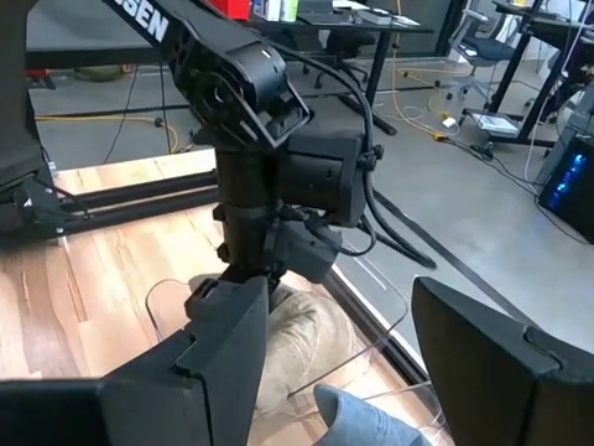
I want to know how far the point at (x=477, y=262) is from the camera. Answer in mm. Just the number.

2027

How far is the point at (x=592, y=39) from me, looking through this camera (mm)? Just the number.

2524

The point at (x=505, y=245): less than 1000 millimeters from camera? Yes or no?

No

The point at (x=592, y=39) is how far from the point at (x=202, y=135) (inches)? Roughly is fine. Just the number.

125

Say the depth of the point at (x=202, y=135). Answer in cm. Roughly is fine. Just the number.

33

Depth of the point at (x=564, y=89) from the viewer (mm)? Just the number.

2768

